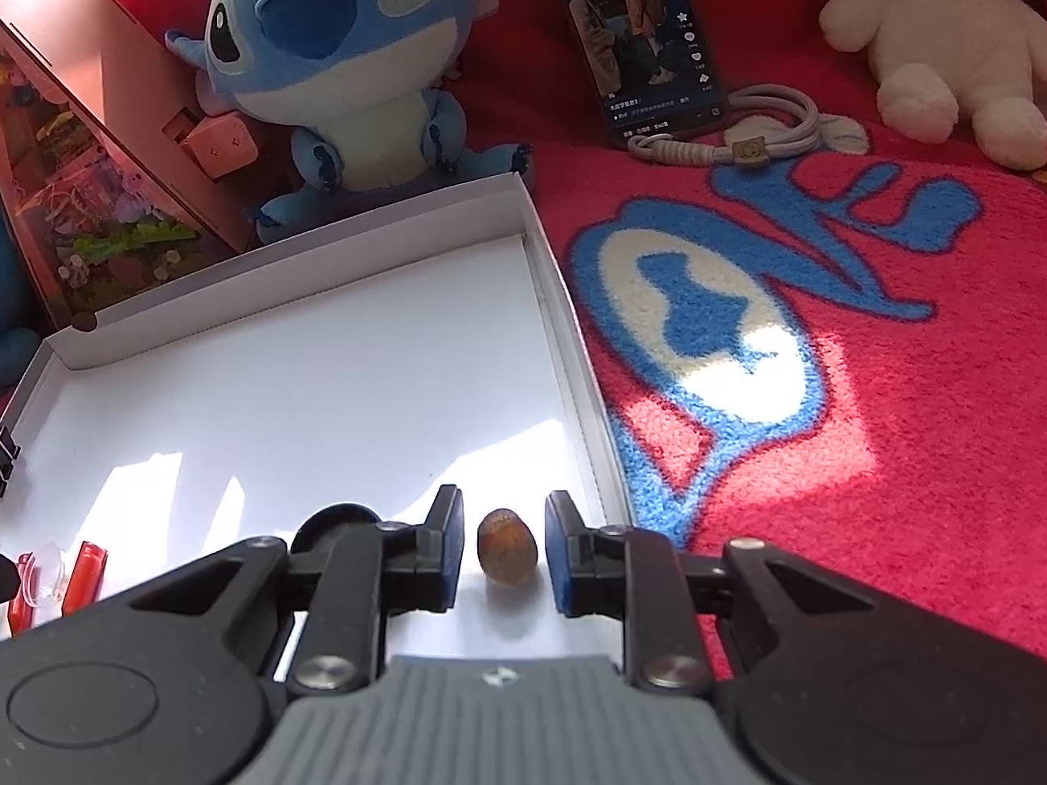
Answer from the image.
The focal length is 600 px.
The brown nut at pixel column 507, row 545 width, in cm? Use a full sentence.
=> The real width of the brown nut at pixel column 507, row 545 is roughly 1.7 cm.
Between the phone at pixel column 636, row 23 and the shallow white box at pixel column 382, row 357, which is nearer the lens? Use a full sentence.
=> The nearer to the camera, of the shallow white box at pixel column 382, row 357 and the phone at pixel column 636, row 23, is the shallow white box.
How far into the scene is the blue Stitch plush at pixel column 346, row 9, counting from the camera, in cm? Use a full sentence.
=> Relative to the camera, the blue Stitch plush at pixel column 346, row 9 sits at a depth of 23.4 cm.
